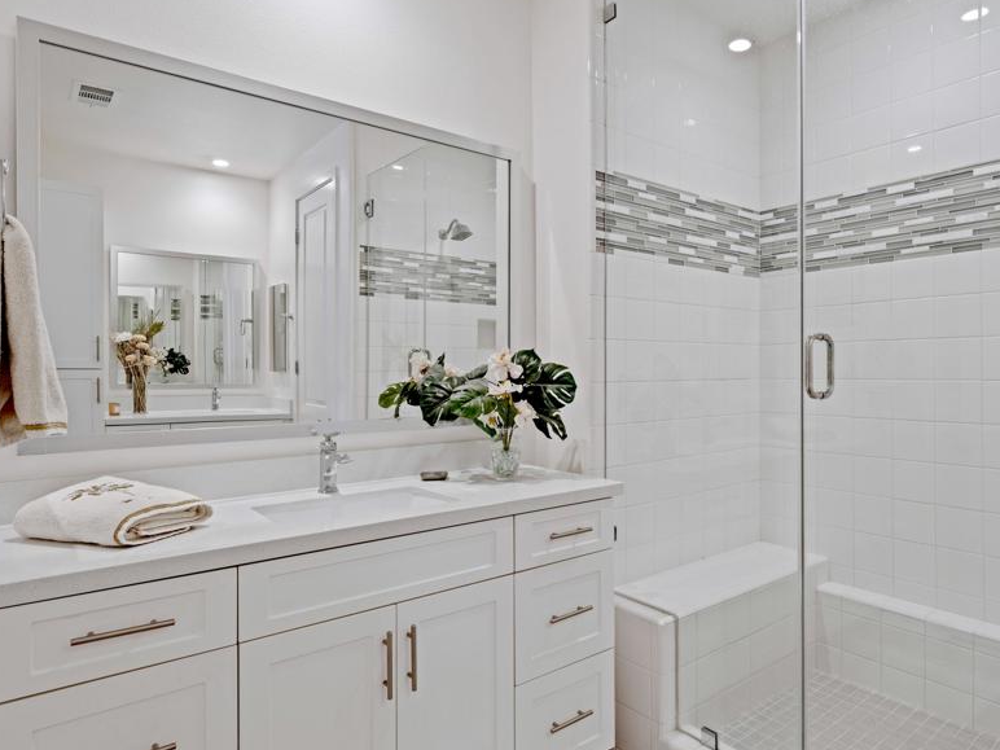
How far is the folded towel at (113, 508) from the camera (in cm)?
142.1
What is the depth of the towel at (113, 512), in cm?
142.1
